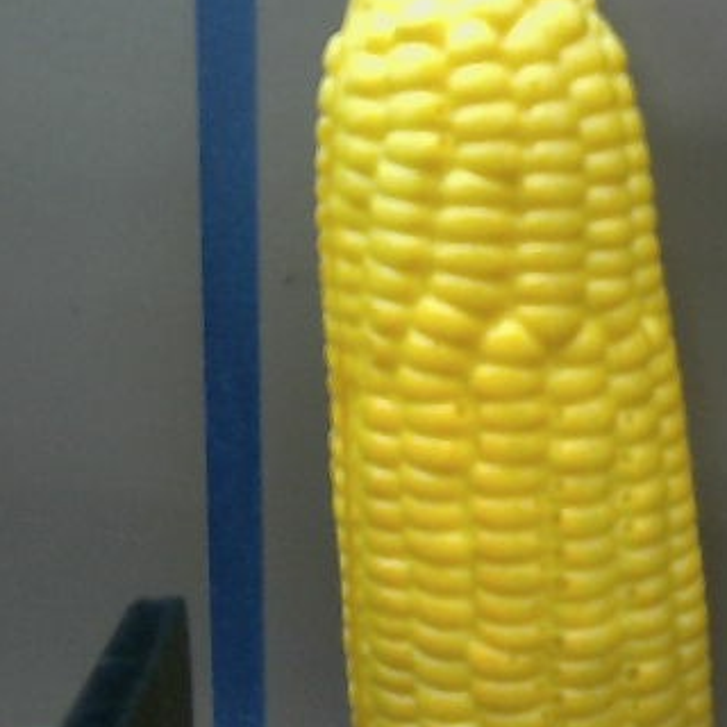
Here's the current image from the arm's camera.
Q: In a straight line, how far is the corn near <516, 514> from the fingertips? [cm] Round it.
A: 5 cm
